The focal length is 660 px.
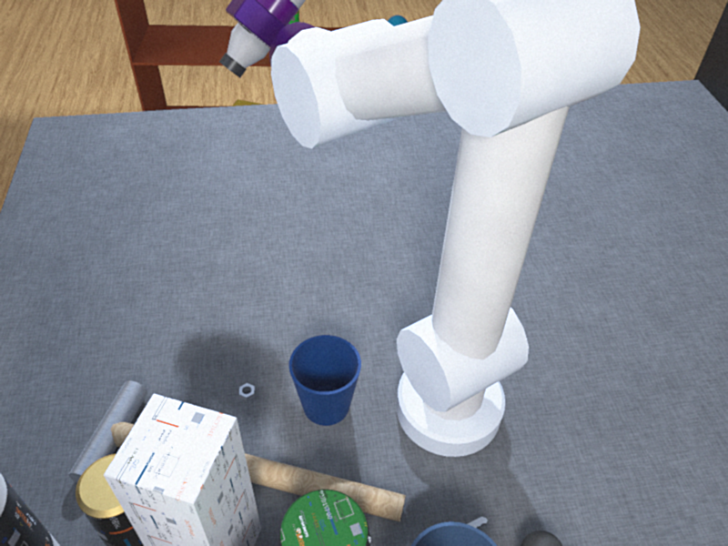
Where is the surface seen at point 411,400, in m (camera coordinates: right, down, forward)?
(0.050, 0.134, 0.687)

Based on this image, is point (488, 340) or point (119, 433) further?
point (119, 433)

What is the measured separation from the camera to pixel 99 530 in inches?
20.50

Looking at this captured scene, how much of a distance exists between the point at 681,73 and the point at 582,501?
88.38 inches

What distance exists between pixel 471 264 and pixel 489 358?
0.131m

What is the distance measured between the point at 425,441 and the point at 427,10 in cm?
243.1

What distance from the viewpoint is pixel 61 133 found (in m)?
1.054

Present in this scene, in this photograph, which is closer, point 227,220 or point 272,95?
point 227,220

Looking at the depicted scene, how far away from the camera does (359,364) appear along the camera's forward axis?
26.18 inches

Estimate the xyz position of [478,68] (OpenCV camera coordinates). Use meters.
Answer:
(0.067, -0.120, 0.386)

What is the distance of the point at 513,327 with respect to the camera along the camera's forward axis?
24.20 inches

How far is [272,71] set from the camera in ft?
1.868

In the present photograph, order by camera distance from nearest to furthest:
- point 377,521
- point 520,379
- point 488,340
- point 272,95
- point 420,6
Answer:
point 488,340 → point 377,521 → point 520,379 → point 272,95 → point 420,6

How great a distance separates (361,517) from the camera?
527 millimetres

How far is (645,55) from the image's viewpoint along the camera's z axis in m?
2.524

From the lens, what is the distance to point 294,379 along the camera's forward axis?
25.63 inches

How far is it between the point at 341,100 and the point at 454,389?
10.63 inches

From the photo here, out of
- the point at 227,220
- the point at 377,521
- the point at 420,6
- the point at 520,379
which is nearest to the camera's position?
the point at 377,521

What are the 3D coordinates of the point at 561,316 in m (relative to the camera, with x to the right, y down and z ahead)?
(0.245, 0.054, 0.817)

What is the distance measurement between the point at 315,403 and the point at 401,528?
14.5cm

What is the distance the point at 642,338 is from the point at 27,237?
80.8cm

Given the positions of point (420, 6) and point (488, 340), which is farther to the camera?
point (420, 6)

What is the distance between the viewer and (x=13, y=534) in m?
0.497
